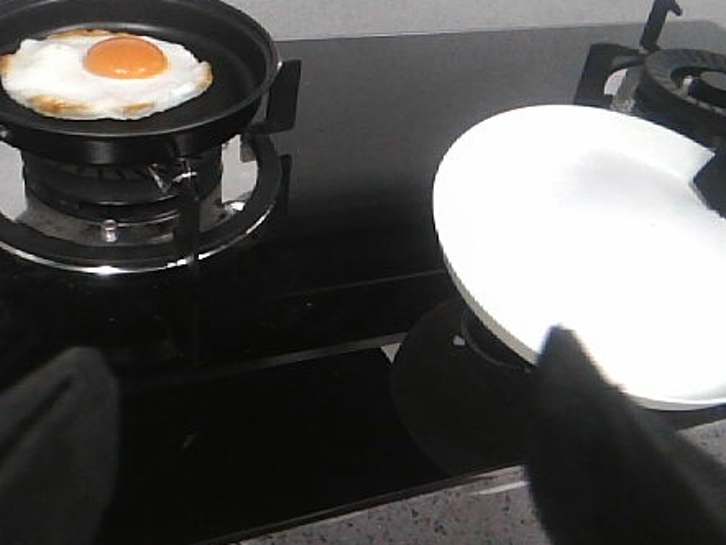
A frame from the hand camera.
Camera-to-fried egg located at [107, 69] range in millimetres? Around 414 mm.
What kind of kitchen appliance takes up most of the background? A black gas stove
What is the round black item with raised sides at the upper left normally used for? It is normally used for frying food.
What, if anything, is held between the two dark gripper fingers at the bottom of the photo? Nothing appears to be held between the two gripper fingers.
Please report the distance between the lens and the black pan located at [237, 54]. (in millimetres) Roughly 444 mm from the viewpoint.
